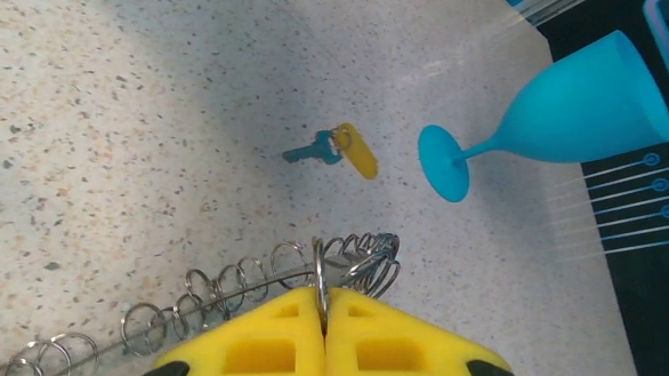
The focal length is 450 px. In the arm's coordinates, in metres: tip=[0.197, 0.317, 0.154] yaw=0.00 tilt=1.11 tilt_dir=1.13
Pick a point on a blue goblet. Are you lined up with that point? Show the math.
Blue goblet: pixel (574, 112)
Spot straight below the gripper: (105, 348)
Gap right in the picture ~ 0.229 m
Gap up in the picture ~ 0.146 m
Picture right, in the arm's axes = (cos(yaw), sin(yaw)) = (cos(0.00), sin(0.00)) = (1.000, 0.000)
Picture up, in the arm's axes = (-sin(yaw), cos(yaw)) = (0.000, 1.000)
Move = gap right * picture right + gap up * picture up = 0.229 * (1.000, 0.000) + 0.146 * (0.000, 1.000) = (0.229, 0.146) m
Target = tip + move = (0.197, 0.317) + (0.229, 0.146) = (0.426, 0.463) m
Length of the move = sqrt(0.229**2 + 0.146**2) = 0.272 m
Lined up (within 0.02 m)? 0.272 >= 0.02, so no
